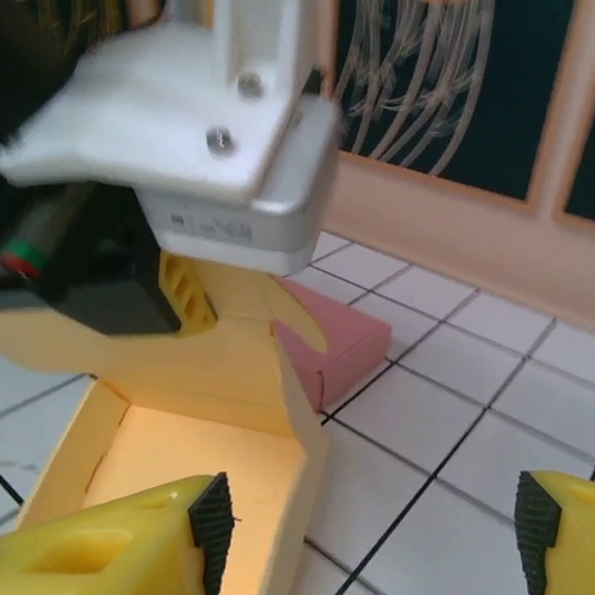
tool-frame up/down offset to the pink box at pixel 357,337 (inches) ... 6.0 down
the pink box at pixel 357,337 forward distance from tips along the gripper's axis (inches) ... 13.1
